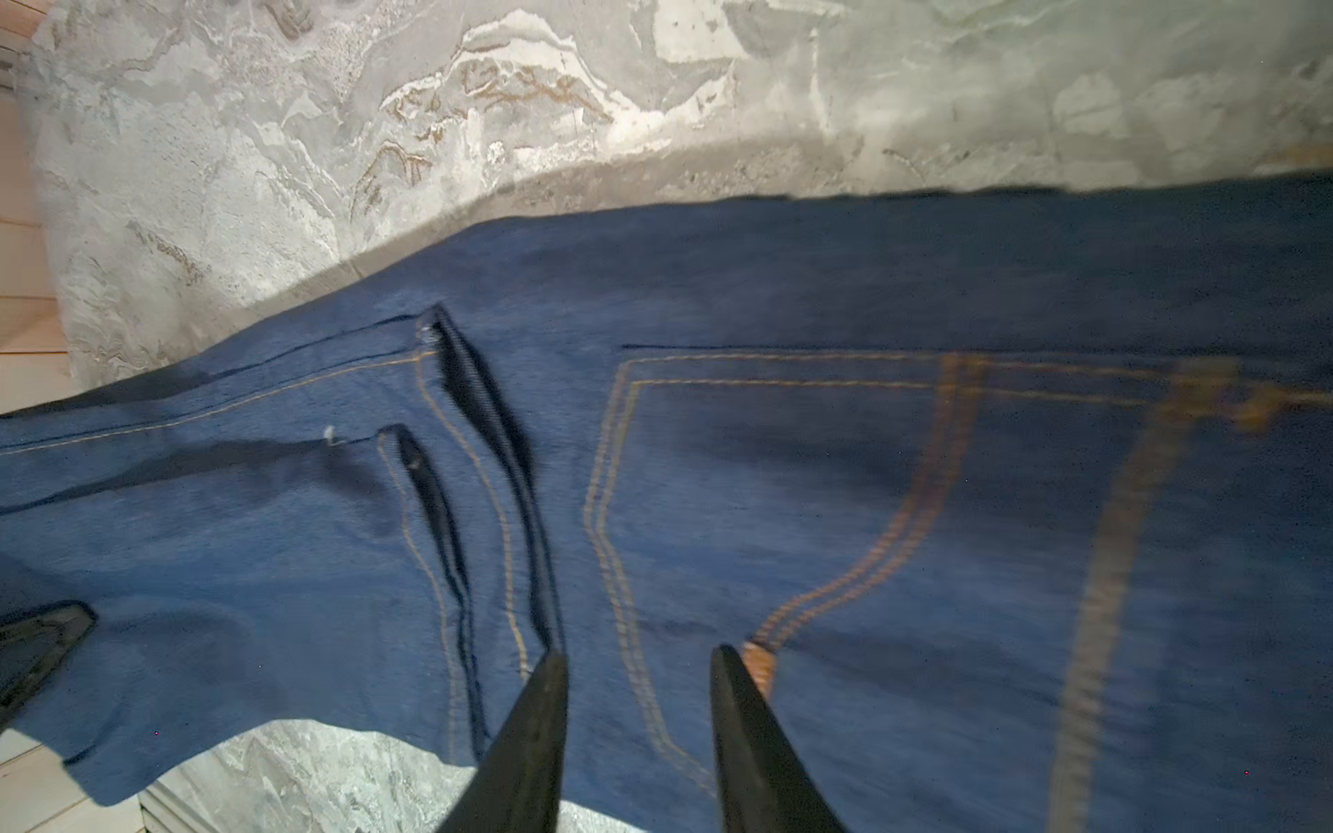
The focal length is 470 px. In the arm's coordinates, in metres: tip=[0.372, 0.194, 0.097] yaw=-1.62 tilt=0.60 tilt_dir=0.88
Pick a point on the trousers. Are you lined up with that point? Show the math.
Trousers: pixel (927, 443)
Going straight down, the gripper lands at: (716, 562)
Offset right in the picture ≈ 0.053 m
Offset up in the picture ≈ 0.040 m
Picture right, in the arm's axes = (cos(yaw), sin(yaw)) = (cos(-1.62), sin(-1.62)) = (-0.049, -0.999)
Picture up, in the arm's axes = (-sin(yaw), cos(yaw)) = (0.999, -0.049)
Move = offset right * picture right + offset up * picture up = 0.053 * (-0.049, -0.999) + 0.040 * (0.999, -0.049) = (0.037, -0.055) m
Goal = tip + move = (0.372, 0.194) + (0.037, -0.055) = (0.409, 0.139) m
Length of the move = sqrt(0.037^2 + (-0.055)^2) = 0.066 m
Lined up (within 0.02 m)? 0.066 >= 0.02, so no
